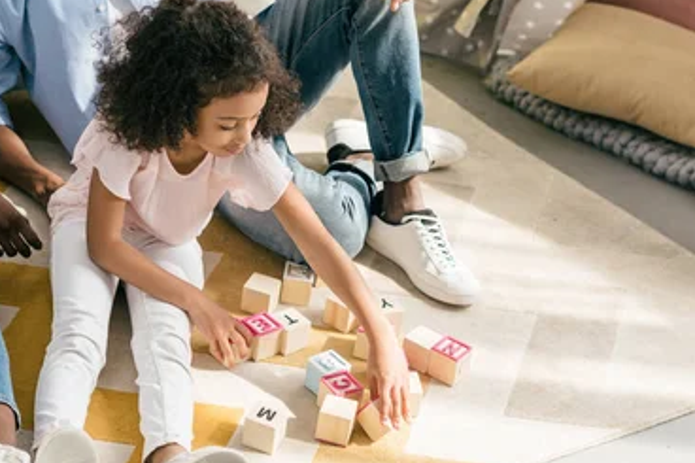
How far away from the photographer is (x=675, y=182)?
259cm

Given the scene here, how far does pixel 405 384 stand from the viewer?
5.88 ft

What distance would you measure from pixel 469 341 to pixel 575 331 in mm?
174

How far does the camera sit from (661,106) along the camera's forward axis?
2616 millimetres

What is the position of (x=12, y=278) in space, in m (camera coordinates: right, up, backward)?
(-0.50, -0.07, -2.04)

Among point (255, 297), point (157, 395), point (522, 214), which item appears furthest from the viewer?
point (522, 214)

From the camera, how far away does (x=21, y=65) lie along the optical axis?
229cm

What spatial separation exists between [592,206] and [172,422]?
1.07m

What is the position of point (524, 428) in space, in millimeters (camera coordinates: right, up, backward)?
(237, -264, -1894)

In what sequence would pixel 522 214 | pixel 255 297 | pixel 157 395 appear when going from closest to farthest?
pixel 157 395
pixel 255 297
pixel 522 214

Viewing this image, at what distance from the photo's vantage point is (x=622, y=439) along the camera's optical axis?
6.26 ft

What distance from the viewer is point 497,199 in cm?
246

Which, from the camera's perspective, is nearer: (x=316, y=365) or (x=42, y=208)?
(x=316, y=365)

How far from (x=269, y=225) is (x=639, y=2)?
1176 millimetres

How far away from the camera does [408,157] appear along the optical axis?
2.21 metres

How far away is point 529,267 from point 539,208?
20 cm

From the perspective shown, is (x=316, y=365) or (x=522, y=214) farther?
(x=522, y=214)

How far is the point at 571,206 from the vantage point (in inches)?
96.9

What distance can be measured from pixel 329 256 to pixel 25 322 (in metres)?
0.45

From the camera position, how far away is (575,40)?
2.73 meters

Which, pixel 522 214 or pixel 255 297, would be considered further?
pixel 522 214

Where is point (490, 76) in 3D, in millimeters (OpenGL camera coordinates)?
(293, 319, -2863)

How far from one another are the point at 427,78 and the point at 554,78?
31cm
